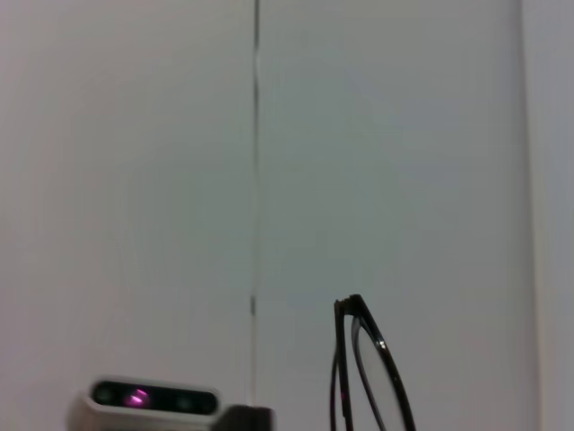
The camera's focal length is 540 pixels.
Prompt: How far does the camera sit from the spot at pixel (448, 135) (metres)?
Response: About 0.811 metres.

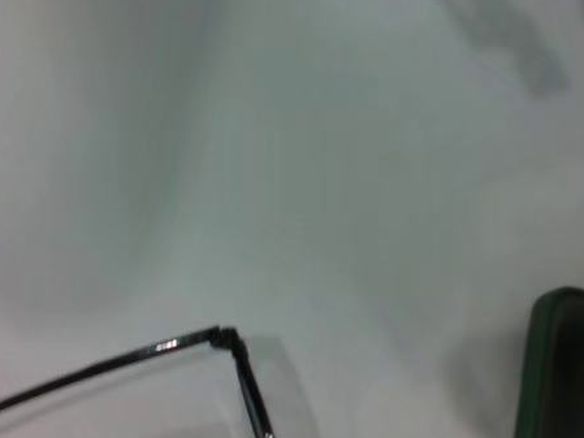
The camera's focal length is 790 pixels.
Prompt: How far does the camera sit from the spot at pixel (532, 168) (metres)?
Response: About 0.309 metres.

